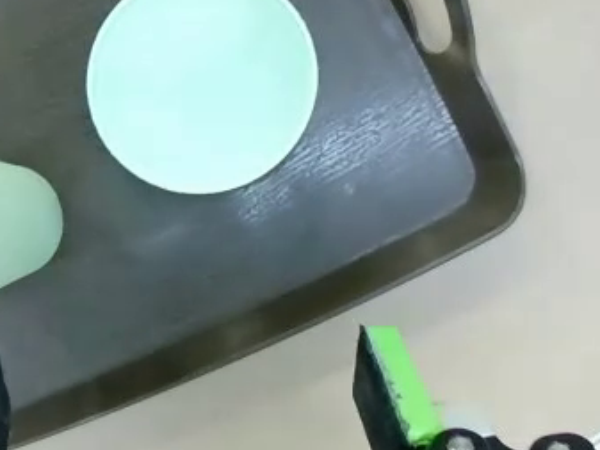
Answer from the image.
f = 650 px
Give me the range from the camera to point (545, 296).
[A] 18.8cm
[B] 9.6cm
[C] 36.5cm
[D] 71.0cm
[C]
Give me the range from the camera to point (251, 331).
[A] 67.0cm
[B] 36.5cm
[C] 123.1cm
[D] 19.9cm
[B]
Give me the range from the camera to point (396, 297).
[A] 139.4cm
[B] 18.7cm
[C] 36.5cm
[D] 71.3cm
[C]
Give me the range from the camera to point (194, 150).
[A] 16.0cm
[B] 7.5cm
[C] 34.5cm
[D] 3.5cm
[C]
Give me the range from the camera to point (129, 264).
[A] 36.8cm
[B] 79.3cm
[A]
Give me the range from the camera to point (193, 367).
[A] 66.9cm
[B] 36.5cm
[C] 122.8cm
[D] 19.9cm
[B]
